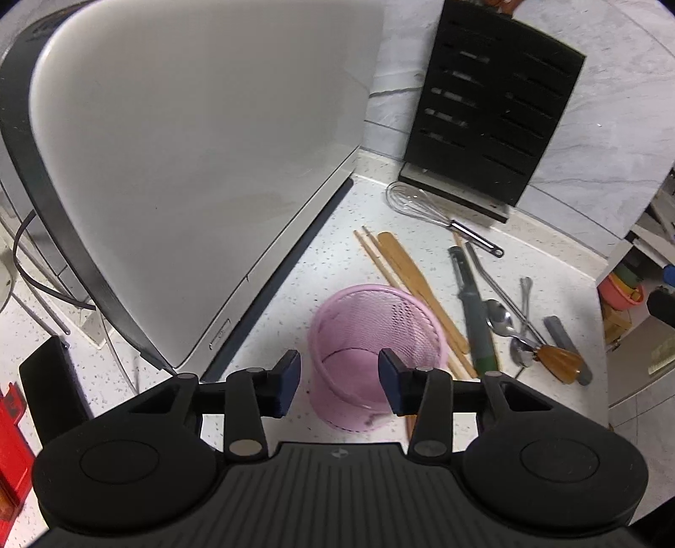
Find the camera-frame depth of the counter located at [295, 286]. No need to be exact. 33 cm
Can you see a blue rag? nope
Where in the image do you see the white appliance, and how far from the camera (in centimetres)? [190, 148], 13 cm
